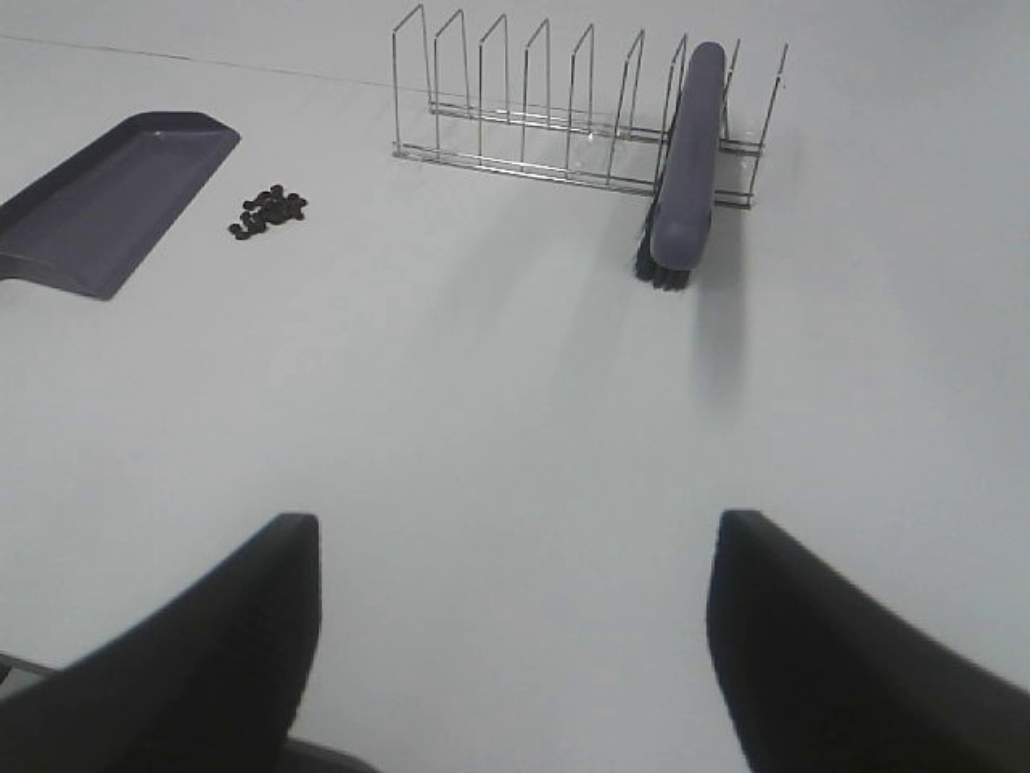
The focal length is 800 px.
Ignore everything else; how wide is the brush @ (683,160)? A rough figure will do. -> 0.03 metres.
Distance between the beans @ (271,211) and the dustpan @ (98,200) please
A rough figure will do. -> 0.13 metres.
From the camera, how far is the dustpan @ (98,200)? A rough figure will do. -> 0.61 metres.
